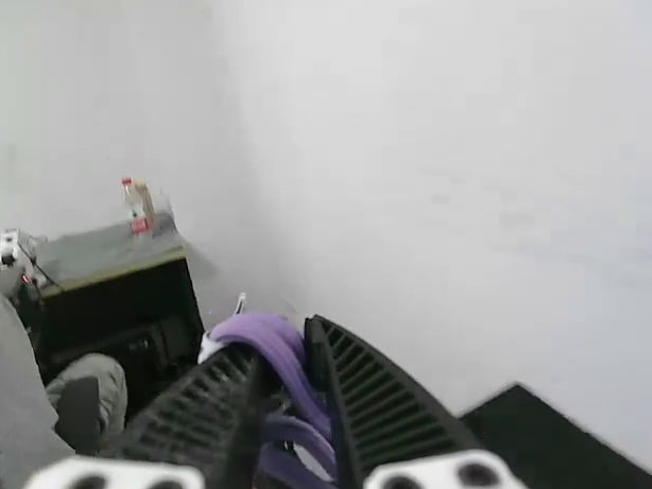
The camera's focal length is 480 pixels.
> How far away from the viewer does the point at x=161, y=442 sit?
Around 83 millimetres
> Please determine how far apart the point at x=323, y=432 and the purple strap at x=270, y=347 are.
Around 25 millimetres
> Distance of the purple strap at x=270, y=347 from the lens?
Around 113 millimetres
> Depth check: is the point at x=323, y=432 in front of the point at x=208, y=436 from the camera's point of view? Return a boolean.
False
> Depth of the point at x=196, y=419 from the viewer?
Around 90 millimetres
